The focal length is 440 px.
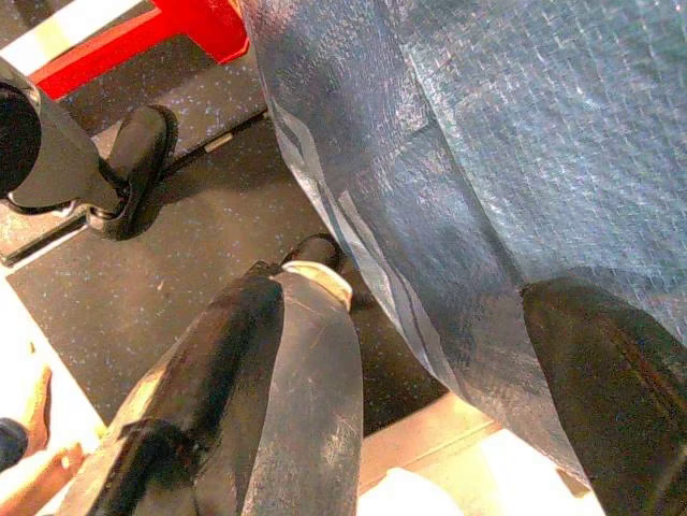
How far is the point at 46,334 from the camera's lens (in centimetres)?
66.6

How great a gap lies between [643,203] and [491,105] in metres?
0.04

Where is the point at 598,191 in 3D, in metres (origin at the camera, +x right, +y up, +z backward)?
(0.052, 0.013, -0.089)

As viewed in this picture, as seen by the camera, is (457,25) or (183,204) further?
(183,204)

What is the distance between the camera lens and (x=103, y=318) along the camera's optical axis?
65.3cm

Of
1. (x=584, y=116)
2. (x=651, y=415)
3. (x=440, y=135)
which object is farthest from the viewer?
(x=440, y=135)

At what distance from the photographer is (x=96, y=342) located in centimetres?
66.0

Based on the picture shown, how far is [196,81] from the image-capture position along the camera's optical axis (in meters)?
0.60

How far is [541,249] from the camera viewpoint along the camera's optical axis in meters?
0.11

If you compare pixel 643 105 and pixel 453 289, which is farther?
pixel 453 289

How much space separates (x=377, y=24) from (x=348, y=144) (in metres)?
0.08

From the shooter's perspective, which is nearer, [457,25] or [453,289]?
[457,25]

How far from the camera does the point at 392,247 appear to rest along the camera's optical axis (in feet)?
0.70

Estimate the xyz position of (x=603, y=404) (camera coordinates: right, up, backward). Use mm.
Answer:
(44, -26, -73)

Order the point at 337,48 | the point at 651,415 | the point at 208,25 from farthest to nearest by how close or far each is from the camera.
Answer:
1. the point at 208,25
2. the point at 337,48
3. the point at 651,415

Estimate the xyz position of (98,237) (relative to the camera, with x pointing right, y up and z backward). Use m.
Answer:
(-0.361, 0.024, -0.635)

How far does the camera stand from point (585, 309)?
0.264 ft

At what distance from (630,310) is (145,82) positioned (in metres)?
0.66

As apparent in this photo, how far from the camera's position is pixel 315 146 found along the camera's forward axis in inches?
10.40

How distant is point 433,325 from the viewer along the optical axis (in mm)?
218

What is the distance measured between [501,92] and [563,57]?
1.6 cm

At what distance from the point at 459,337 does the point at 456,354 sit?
0.02 metres

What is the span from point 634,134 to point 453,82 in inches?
1.70
